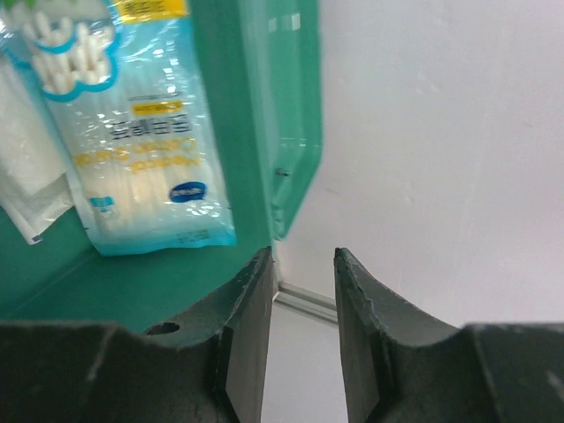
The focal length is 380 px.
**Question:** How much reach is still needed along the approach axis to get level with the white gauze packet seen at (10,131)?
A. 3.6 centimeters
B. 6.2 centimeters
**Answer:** B

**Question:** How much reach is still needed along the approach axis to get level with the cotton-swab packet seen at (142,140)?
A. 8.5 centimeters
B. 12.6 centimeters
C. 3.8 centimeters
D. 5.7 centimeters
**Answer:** A

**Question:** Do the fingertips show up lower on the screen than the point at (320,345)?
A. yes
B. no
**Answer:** B

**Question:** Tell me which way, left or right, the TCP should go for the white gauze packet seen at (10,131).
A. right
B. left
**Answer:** B

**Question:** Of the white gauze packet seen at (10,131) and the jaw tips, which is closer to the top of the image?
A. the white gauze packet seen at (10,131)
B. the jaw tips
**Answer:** A

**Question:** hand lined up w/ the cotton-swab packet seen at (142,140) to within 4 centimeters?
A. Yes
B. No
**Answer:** B

